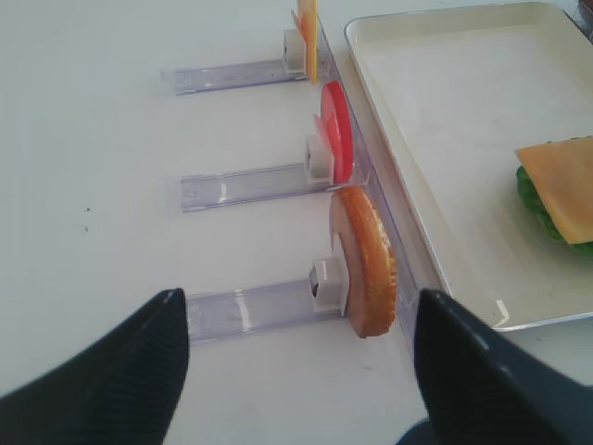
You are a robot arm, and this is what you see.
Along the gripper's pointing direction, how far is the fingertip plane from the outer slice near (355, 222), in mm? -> 137 mm
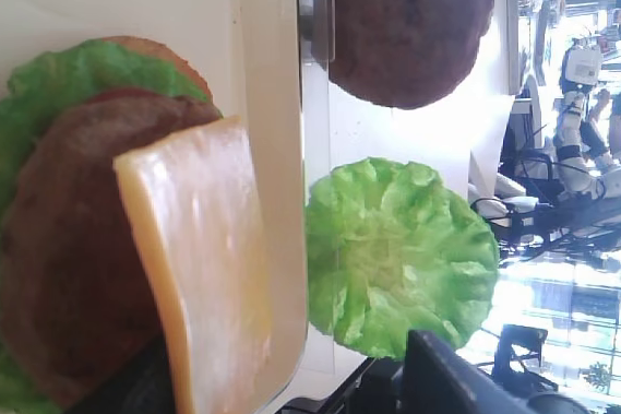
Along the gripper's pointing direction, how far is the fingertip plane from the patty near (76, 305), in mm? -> 9 mm
